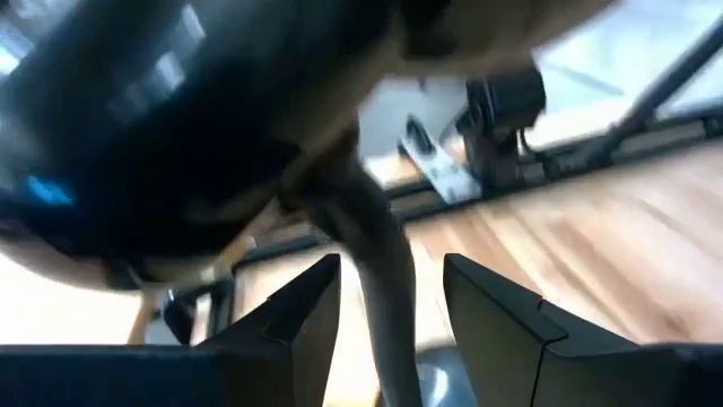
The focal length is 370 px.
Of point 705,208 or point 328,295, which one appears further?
point 705,208

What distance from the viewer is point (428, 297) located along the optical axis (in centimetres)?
37.7

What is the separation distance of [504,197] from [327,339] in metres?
0.446

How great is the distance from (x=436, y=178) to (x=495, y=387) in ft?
1.445

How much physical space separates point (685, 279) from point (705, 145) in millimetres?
277

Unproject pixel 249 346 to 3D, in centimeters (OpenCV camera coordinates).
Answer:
(-1.8, 2.2, 5.6)

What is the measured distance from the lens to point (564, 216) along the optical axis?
440 mm

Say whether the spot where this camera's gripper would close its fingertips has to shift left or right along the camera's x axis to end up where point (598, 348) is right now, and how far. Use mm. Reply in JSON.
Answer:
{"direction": "right", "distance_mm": 26}

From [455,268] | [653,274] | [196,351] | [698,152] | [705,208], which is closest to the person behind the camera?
[196,351]

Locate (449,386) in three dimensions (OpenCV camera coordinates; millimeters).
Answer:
(69, 146, 295)

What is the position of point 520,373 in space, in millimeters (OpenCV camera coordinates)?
(28, 30, 66)

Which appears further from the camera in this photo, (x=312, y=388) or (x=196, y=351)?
(x=312, y=388)

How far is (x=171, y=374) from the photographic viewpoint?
36 millimetres

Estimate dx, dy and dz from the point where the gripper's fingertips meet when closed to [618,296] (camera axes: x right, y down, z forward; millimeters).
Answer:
(232, 67, 235)

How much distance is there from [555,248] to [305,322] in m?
0.405

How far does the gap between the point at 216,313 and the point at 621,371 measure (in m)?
0.401

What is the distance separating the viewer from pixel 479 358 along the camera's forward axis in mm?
82

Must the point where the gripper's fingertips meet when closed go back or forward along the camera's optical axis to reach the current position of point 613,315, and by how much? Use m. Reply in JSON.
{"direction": "forward", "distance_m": 0.220}

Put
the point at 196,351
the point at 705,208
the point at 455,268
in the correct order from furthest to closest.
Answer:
the point at 705,208 → the point at 455,268 → the point at 196,351

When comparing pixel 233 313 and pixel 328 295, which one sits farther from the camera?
pixel 233 313

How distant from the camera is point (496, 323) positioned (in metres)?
0.073

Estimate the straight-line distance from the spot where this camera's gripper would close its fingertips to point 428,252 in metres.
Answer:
0.325

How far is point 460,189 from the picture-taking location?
0.475 meters

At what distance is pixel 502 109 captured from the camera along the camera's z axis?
405mm

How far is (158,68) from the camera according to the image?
55mm

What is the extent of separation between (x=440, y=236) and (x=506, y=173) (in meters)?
0.122

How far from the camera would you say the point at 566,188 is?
478 millimetres
